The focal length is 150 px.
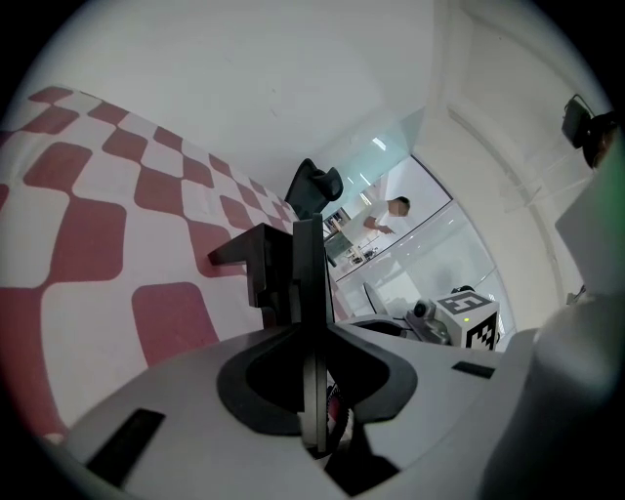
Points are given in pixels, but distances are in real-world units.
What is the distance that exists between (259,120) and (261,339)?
1.06m

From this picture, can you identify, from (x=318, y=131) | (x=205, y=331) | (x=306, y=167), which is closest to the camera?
(x=205, y=331)

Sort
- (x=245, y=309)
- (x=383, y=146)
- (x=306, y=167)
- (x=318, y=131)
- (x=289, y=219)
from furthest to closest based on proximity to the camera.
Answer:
(x=383, y=146) > (x=318, y=131) > (x=306, y=167) > (x=289, y=219) > (x=245, y=309)

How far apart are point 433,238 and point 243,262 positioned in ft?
7.41

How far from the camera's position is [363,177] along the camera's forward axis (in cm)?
177.0

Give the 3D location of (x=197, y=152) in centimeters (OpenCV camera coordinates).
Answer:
(-25.8, -22.1, 24.6)

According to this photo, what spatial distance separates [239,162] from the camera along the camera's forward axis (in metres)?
0.86

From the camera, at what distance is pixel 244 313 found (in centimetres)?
15.3

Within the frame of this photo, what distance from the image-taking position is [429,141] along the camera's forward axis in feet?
5.09

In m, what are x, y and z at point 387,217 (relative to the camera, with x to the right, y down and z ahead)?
(0.922, -0.410, 1.672)

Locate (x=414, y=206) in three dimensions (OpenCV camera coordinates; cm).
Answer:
(149.2, -64.3, 184.9)

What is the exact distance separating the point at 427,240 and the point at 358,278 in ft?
3.52

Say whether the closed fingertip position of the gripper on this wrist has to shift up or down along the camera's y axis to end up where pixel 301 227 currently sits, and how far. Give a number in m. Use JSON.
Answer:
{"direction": "up", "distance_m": 0.071}

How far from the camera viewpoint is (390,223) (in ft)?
6.01

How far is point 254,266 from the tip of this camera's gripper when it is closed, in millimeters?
67

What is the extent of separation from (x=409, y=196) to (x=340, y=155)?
52.83 inches

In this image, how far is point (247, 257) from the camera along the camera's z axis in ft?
0.38

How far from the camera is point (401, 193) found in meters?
1.97

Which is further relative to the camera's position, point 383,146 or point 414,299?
point 414,299

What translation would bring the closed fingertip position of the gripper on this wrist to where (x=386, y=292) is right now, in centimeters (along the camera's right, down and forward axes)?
(101.8, 52.9, 176.5)

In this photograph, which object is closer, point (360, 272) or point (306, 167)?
point (306, 167)

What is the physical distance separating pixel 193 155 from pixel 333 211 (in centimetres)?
208.2

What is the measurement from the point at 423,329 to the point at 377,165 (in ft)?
6.76

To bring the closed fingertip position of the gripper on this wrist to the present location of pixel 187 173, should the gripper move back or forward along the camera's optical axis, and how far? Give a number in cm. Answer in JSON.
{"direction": "forward", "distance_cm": 8.3}

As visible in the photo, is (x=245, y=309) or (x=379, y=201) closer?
(x=245, y=309)

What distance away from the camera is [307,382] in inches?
3.47

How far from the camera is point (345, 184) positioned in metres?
1.73
